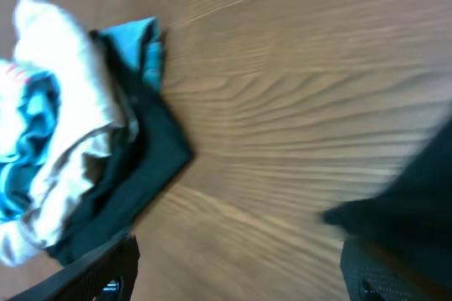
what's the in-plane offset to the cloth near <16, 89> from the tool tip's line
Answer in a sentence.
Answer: The end effector points straight at the cloth near <16, 89> after shifting 226 millimetres left and 14 millimetres up.
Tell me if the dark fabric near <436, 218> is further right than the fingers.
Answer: Yes
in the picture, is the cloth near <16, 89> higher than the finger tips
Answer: Yes.
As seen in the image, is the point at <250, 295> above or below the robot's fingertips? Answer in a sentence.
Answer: The point at <250, 295> appears below the robot's fingertips in the image.
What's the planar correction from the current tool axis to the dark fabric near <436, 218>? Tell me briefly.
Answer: Move the gripper 108 millimetres right and 25 millimetres down.
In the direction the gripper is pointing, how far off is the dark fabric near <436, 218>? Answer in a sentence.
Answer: In the pointing direction, the distance still to close between the jaws and the dark fabric near <436, 218> is 48 millimetres.
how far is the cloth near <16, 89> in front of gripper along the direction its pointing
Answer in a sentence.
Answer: The axial distance from the jaws to the cloth near <16, 89> is 198 millimetres.
